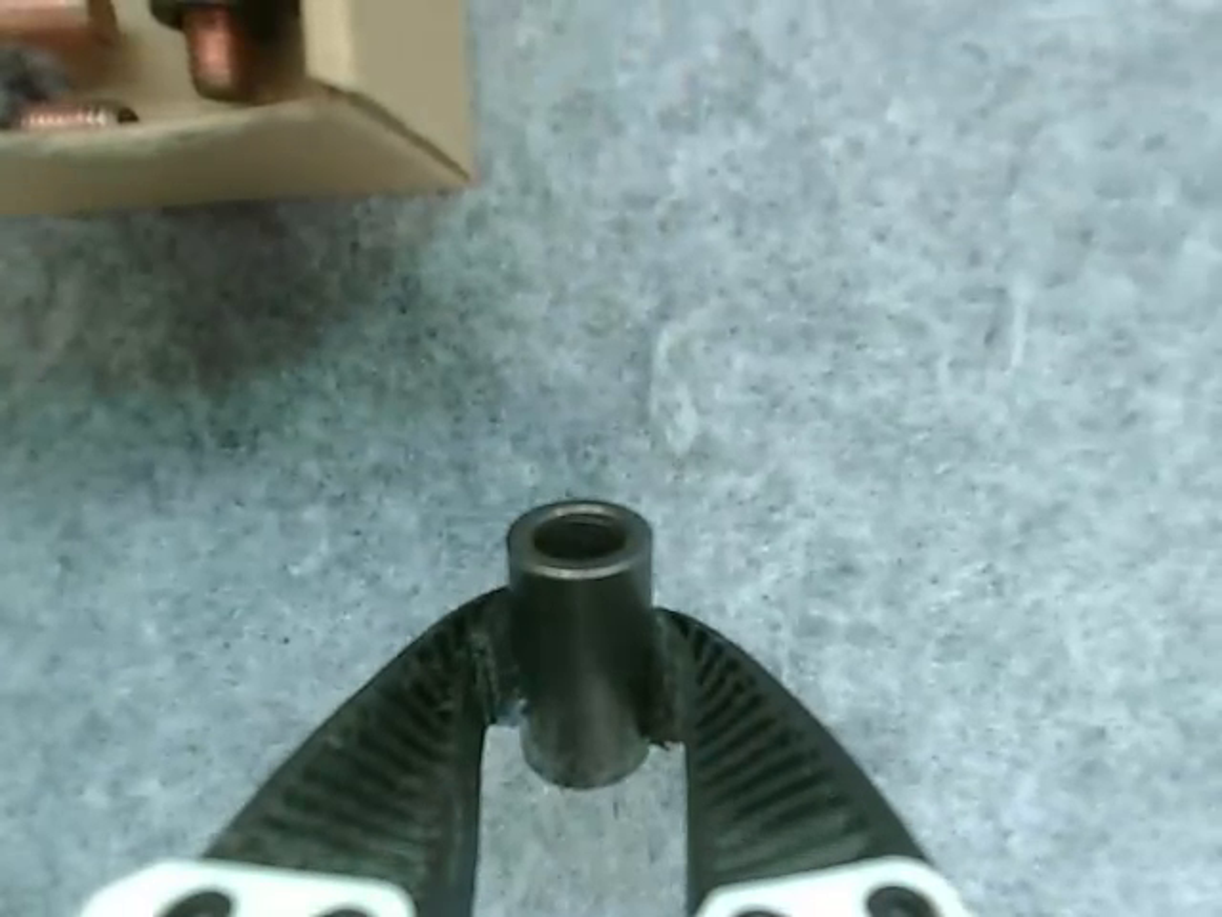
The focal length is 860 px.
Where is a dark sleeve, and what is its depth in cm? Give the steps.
Location: (579, 660)
Edge pixels: (569, 499), (605, 783)
Apparent size = √((605 − 569)² + (783 − 499)²) = 286 px
Physical size ≈ 3.9 cm
Depth = focal length × physical size ÷ apparent size = 860 × 3.9 ÷ 286 = 11.7 cm
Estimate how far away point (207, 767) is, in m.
0.158
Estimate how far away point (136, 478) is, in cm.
15.3
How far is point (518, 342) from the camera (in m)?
0.143
